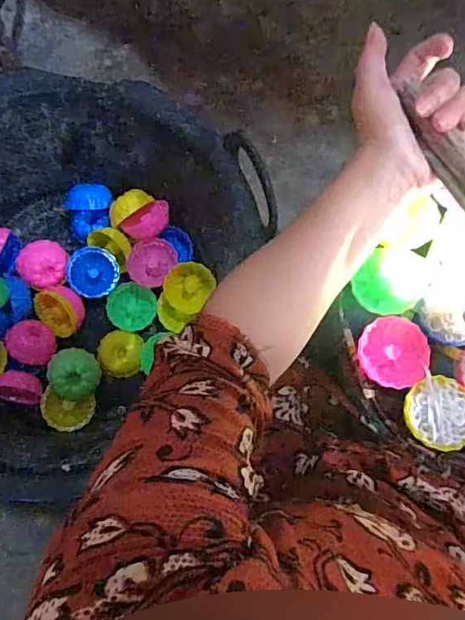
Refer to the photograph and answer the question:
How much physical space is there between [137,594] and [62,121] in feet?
1.697

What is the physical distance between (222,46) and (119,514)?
40.72 inches

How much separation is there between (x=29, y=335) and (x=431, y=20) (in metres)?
1.193

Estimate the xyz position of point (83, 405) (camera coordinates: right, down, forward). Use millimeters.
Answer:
(-183, 119, 570)

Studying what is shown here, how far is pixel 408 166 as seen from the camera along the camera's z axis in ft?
1.171

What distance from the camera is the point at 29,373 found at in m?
0.557

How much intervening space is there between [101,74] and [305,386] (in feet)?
2.584

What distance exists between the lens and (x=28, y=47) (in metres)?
0.956

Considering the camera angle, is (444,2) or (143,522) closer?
(143,522)

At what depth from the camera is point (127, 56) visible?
1.018 meters

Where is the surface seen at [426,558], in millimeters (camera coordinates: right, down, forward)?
(128, 166, 316)

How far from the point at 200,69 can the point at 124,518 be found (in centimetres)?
101.1

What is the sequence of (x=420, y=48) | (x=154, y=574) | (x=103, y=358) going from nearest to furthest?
1. (x=154, y=574)
2. (x=420, y=48)
3. (x=103, y=358)

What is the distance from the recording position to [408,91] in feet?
1.180

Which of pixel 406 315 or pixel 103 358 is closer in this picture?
pixel 406 315

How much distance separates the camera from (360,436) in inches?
23.27

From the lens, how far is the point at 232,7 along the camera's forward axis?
1.046 metres

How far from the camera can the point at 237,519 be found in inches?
9.59

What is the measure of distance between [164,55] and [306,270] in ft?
2.864

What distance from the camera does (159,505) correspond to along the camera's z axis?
0.223 metres

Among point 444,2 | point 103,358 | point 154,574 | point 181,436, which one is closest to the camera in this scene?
point 154,574

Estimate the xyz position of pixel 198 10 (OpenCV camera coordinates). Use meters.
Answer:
(-0.075, -0.616, 1.048)
